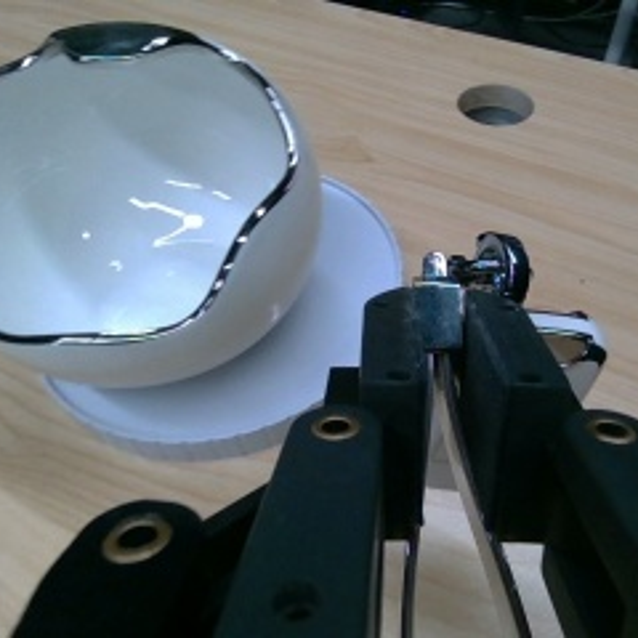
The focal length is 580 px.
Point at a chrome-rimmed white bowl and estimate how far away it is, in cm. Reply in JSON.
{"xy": [112, 211], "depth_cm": 25.5}
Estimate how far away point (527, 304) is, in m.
0.270
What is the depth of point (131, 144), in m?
0.253
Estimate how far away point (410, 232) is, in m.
0.303
